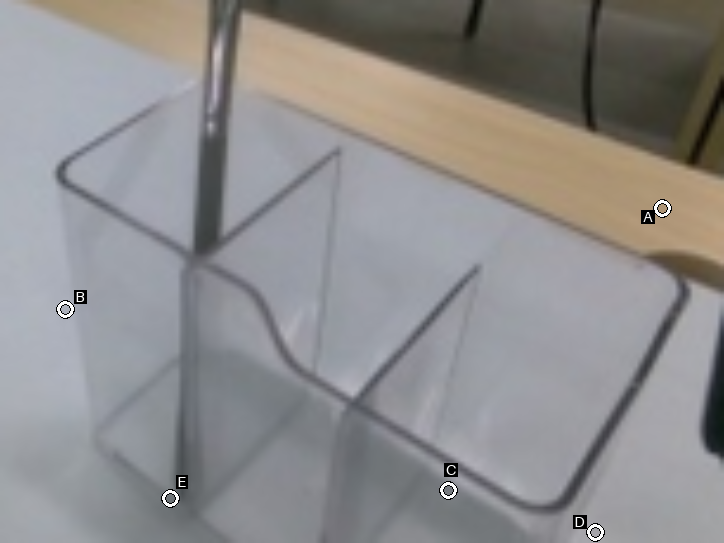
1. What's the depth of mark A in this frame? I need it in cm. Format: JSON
{"answer_cm": 42.3}
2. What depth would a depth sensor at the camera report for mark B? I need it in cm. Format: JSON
{"answer_cm": 30.8}
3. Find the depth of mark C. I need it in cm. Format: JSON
{"answer_cm": 18.2}
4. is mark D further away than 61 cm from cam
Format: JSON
{"answer": false}
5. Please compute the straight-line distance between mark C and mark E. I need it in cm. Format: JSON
{"answer_cm": 10.9}
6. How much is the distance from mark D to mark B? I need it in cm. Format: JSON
{"answer_cm": 17.8}
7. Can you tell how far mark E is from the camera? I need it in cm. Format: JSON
{"answer_cm": 26.1}
